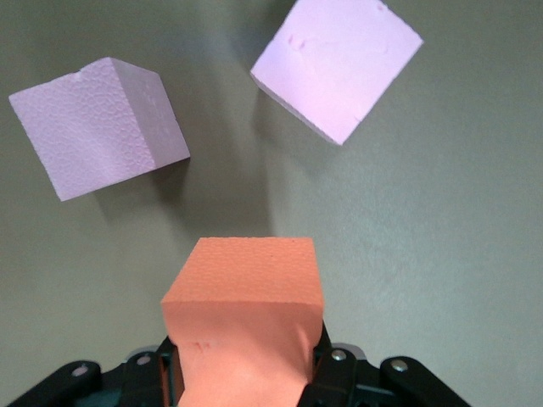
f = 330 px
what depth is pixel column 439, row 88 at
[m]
Estimated at 0.217 m.

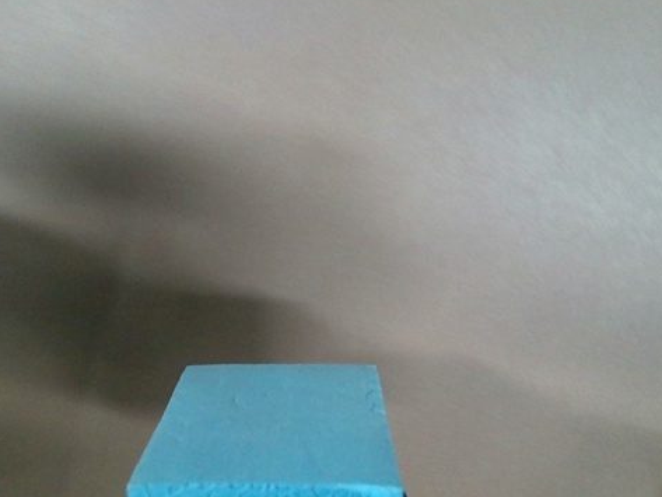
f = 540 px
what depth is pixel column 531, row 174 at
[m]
Estimated at 0.231 m.

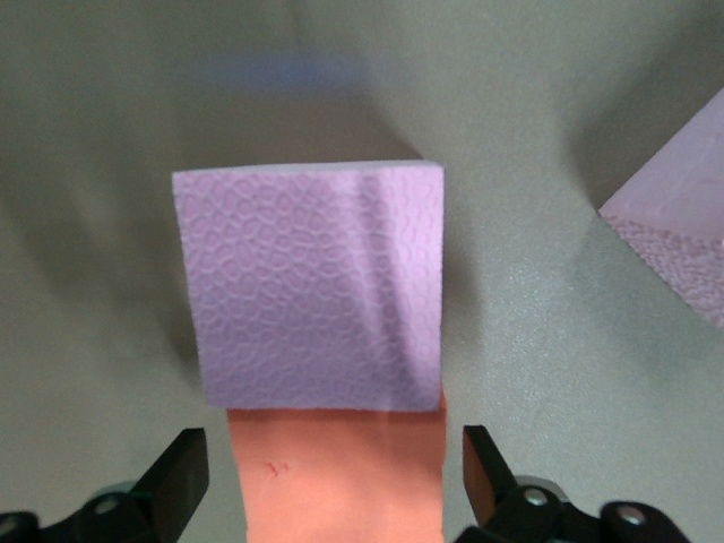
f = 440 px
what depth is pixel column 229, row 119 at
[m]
Estimated at 0.151 m.

